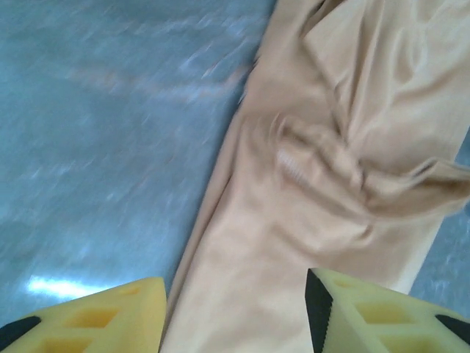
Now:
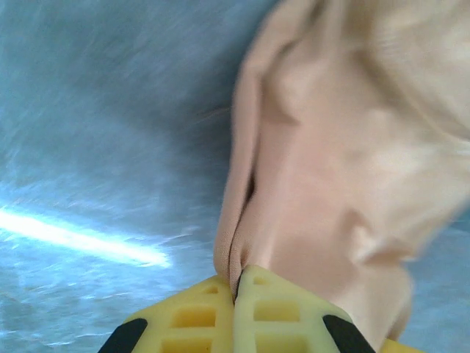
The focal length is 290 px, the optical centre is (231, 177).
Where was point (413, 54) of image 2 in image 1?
[404, 150]
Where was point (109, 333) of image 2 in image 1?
out of view
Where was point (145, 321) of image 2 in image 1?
on the gripper
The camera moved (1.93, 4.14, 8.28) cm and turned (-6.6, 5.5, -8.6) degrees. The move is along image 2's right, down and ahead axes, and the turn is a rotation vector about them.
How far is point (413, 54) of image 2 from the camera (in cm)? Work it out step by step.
Match in image 1: (404, 150)
Lens distortion: small
Corrected for the turn = (404, 150) rotated by (6.6, -5.5, 8.6) degrees = (374, 142)
Shift in y = 142 - 54 = 88 px
Pixels from centre = 142 - 177 = -35 px
Depth = (focal length * move down - pixels from centre * move ahead) / shift = (290 * 4.14 - (-35) * 8.28) / 88 = (1200.6 - (-289.8)) / 88 = 1490.4 / 88 = 16.9 cm
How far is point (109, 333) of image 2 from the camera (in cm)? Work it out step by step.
Match in image 1: out of view, so can't triangulate
Estimated depth ≈ 15.9 cm
